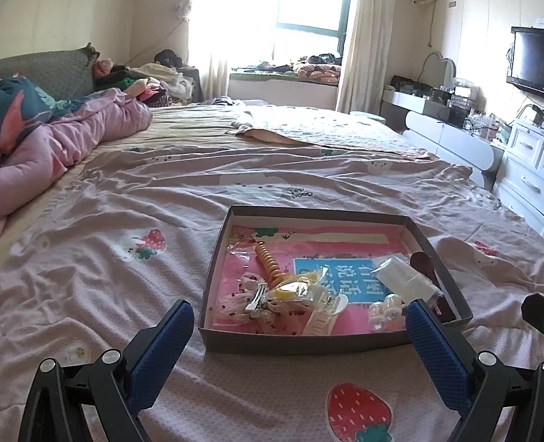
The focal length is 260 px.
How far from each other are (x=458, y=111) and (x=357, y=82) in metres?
1.149

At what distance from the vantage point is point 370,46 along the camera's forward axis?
220.4cm

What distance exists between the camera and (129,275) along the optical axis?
0.299 m

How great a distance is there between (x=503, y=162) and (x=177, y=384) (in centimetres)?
178.3

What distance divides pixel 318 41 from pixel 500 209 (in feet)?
10.159

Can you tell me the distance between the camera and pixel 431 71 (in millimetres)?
2138

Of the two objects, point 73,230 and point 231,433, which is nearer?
point 231,433

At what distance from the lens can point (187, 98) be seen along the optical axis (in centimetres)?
213.3

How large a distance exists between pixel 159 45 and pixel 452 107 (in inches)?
118.15

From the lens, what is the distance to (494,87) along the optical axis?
1.296 meters

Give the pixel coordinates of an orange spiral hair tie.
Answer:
(268, 264)

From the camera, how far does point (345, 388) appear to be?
0.197m

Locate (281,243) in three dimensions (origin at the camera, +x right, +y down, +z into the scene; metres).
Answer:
(0.014, 0.033, 0.385)

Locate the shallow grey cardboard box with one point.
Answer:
(299, 343)

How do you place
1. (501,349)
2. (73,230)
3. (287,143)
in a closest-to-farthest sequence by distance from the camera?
(501,349), (73,230), (287,143)

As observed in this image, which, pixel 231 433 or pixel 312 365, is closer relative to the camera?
pixel 231 433

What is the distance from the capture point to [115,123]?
0.892 m

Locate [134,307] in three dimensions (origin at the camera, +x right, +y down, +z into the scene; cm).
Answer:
(-16.2, 9.7, 26.1)

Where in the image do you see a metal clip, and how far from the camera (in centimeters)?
(255, 303), 25.1 centimeters

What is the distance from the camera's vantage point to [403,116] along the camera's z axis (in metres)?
2.186

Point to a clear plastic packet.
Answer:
(405,278)
